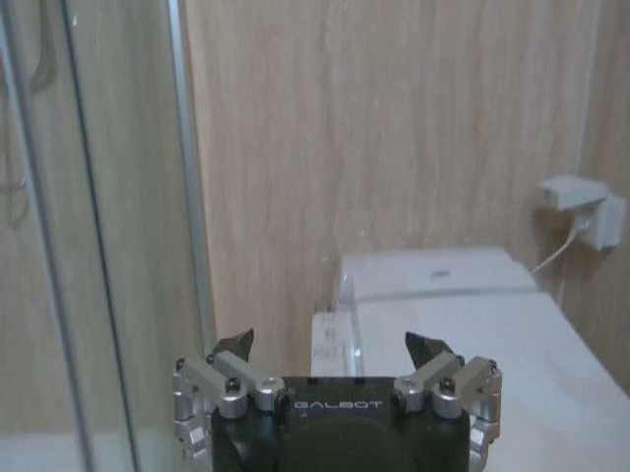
Operator: What's the 3D distance the surface at column 562, row 185 to the surface at column 585, row 339 in cm?
Robot: 34.2 centimeters
Operator: Estimate, in the real 3D scene, the distance from the surface at column 304, row 267 to the surface at column 388, row 402. (Unit: cm)
Robot: 79.5 centimeters
Operator: Now find how far the surface at column 132, row 45 is from the surface at column 41, row 372. (Unit: cm)
Robot: 77.5 centimeters
